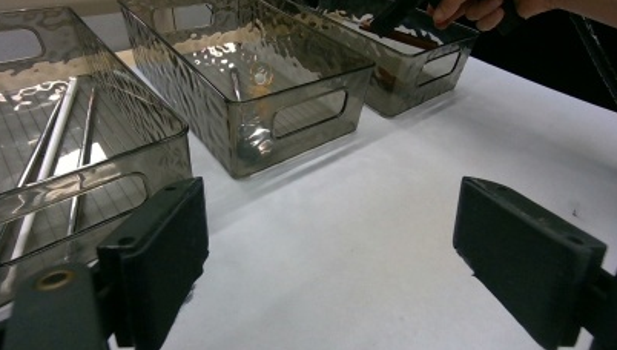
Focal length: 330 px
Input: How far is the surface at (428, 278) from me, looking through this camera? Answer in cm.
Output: roughly 23cm
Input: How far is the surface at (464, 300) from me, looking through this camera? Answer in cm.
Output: roughly 22cm
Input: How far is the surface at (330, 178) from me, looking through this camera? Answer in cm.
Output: roughly 30cm
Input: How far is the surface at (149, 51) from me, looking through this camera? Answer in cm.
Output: roughly 34cm
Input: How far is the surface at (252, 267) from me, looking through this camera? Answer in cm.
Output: roughly 23cm
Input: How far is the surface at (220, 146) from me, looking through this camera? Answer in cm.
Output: roughly 28cm
